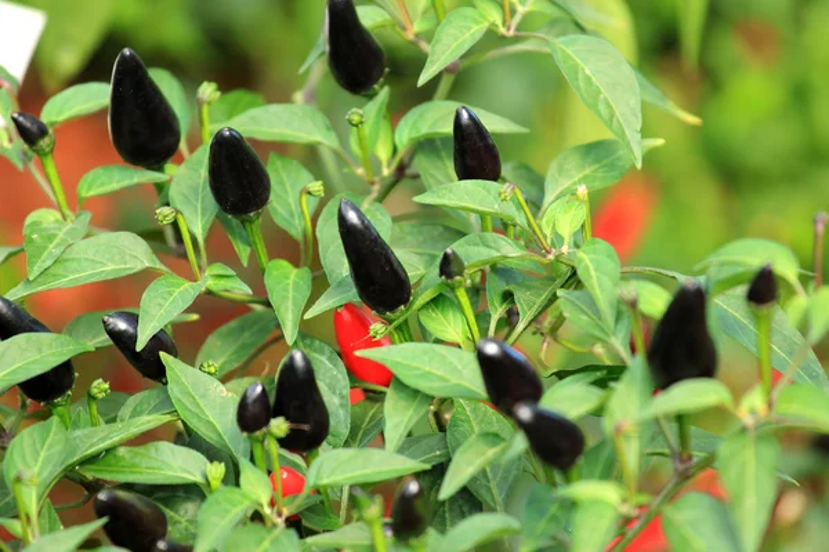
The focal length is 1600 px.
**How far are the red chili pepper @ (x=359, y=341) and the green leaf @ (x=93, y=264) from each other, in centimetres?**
6.0 cm.

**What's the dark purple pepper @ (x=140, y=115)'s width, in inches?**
0.6 in.

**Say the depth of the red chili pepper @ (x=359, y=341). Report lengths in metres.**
0.349 m.

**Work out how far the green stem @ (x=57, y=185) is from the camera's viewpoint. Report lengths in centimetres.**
36.9 cm.

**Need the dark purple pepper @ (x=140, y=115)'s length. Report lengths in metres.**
0.028 m.

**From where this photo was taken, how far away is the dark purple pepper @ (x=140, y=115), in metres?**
0.359 m.

